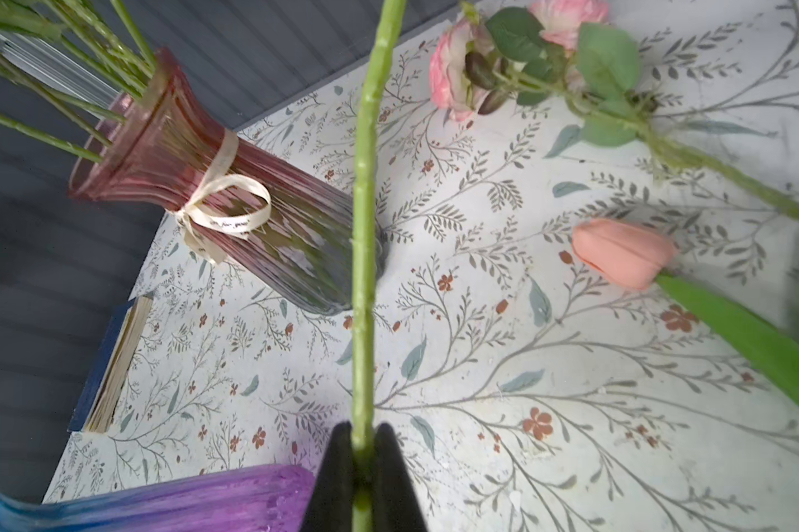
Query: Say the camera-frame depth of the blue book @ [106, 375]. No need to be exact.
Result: 0.56 m from the camera.
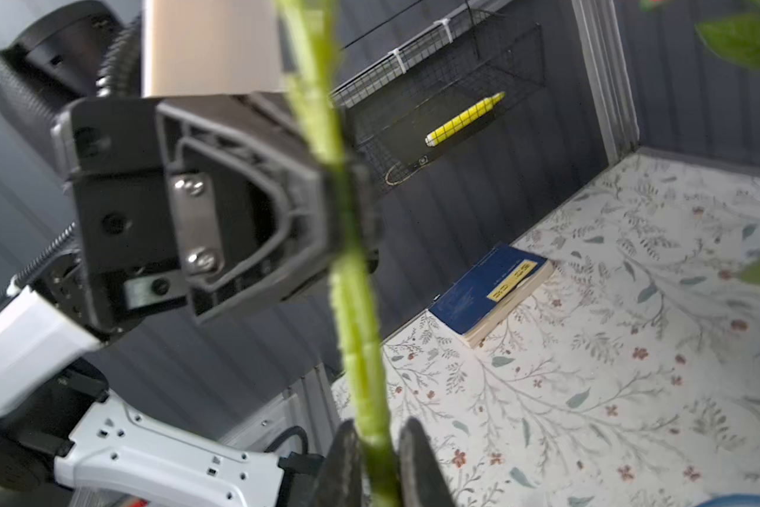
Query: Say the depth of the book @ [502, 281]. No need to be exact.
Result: 0.66 m from the camera.
